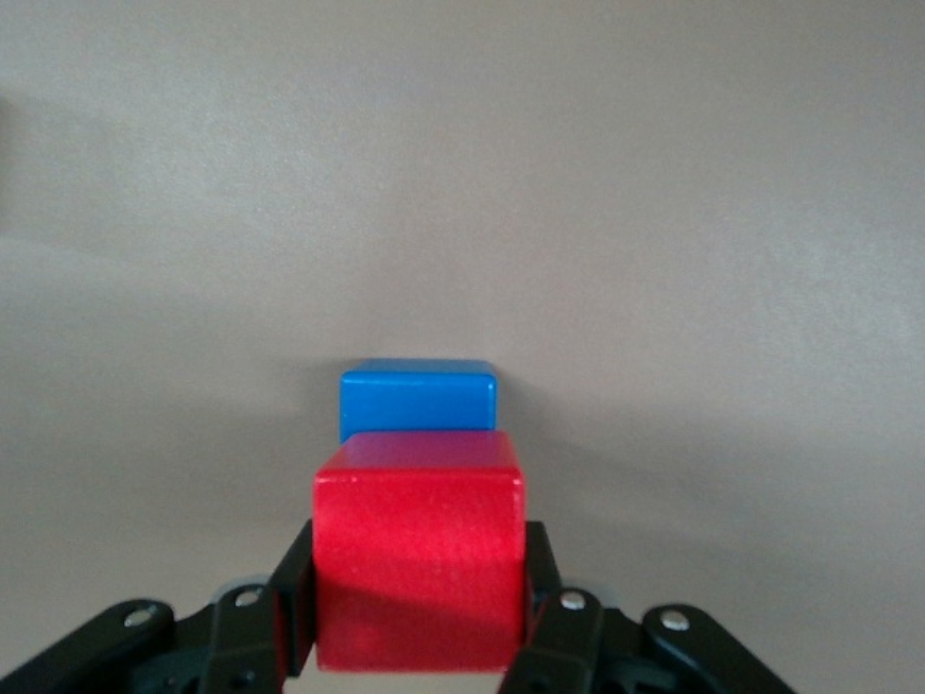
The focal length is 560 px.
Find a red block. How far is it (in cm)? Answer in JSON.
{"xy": [418, 551], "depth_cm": 13.4}
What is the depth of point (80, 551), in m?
0.226
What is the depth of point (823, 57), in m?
0.213
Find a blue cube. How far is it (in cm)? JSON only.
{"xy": [418, 398], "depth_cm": 17.9}
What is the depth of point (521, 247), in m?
0.218
